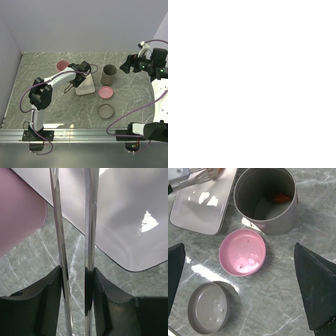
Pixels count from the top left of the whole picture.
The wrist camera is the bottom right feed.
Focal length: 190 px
(1) Side offset from my fingertips to the white plate near (x=202, y=201)? Measure in m.
Solution: left: 0.110 meters
(2) Tell me the sideways offset of the grey round canister near (x=266, y=214) relative to the end effector. Measure in m.
Solution: right: 0.056 meters
(3) Horizontally speaking, is the grey lid near (x=207, y=308) right of the tool tip?
Solution: no
(4) How far does the arm still need to advance before the fingertips are even with the pink lid near (x=241, y=252)? Measure in m.
Solution: 0.161 meters
